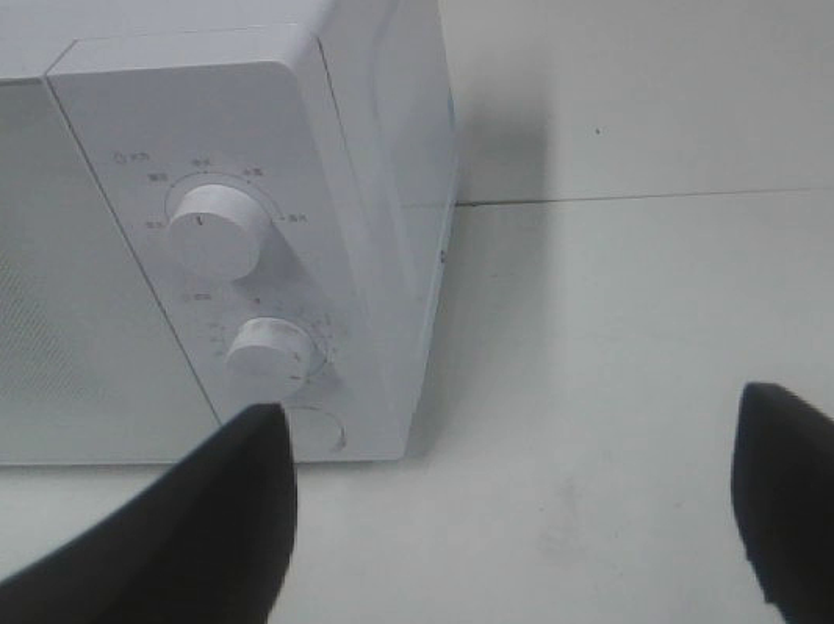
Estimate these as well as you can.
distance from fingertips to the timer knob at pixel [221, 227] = 20.4 centimeters
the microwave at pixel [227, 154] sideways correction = 9.4 centimeters to the left
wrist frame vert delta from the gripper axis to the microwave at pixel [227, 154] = 0.2 centimeters up
